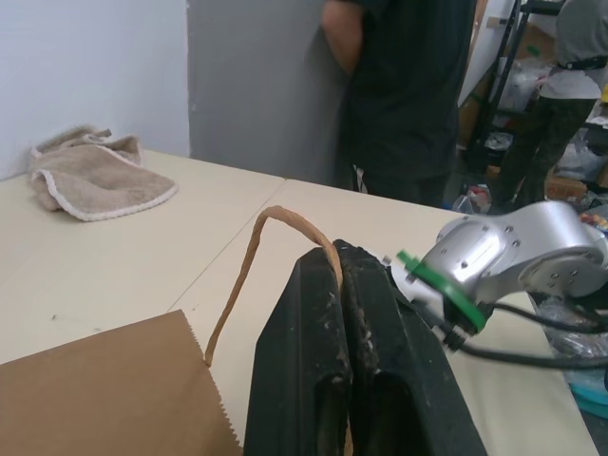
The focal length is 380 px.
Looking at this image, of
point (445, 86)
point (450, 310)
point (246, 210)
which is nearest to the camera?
point (450, 310)

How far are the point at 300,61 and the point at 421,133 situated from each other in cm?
34.0

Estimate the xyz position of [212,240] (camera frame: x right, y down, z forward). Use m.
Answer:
(-0.121, 0.015, 0.499)

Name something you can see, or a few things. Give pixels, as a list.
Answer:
- grey wall [257, 85]

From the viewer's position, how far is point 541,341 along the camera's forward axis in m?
0.374

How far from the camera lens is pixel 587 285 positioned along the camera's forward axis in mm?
262

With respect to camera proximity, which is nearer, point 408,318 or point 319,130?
point 408,318

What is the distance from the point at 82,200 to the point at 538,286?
0.536 meters

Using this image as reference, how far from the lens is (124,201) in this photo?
0.542 meters

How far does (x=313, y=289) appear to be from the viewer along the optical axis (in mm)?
69

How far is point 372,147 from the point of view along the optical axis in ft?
3.134

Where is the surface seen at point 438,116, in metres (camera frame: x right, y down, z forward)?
(0.328, -0.276, 0.911)

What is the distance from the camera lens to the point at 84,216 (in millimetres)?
494

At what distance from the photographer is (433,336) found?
65 mm

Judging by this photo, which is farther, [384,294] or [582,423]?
[582,423]

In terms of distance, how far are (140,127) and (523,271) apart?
0.785 meters

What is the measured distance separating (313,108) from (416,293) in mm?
766

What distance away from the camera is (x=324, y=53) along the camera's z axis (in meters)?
0.871
